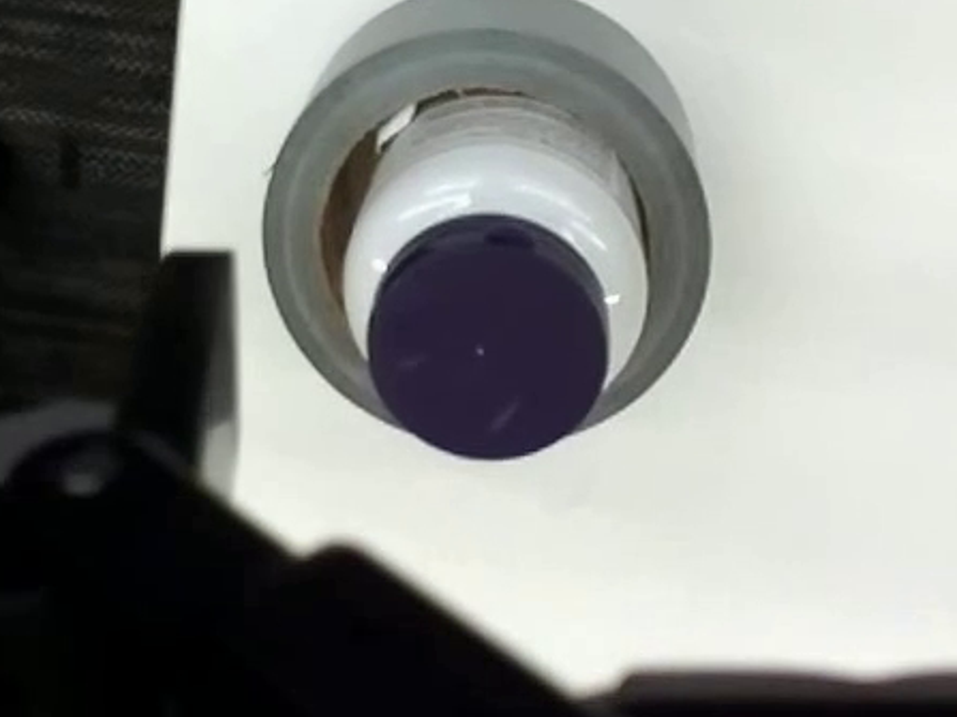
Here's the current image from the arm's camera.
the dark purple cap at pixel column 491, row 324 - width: 1.8 inches.
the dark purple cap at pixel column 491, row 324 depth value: 11.7 inches.
